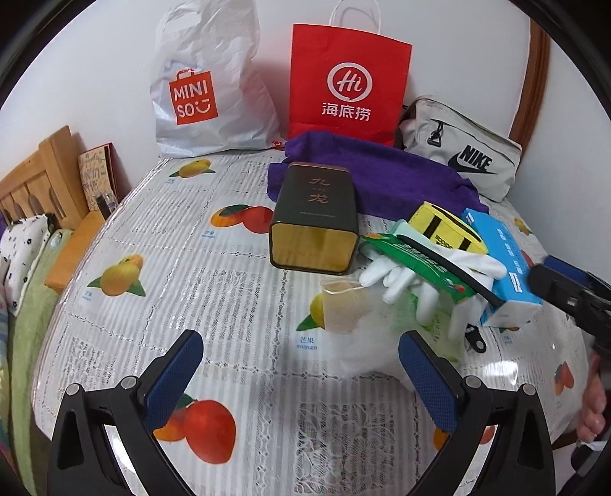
nearer of the white plastic bag at (206, 88) and the purple towel at (382, 172) - the white plastic bag
3D dist the grey pouch at (462, 153) to the red paper bag at (348, 84) - 28.5 cm
point (338, 363) to the white plastic bag at (206, 88) straight line - 41.6 cm
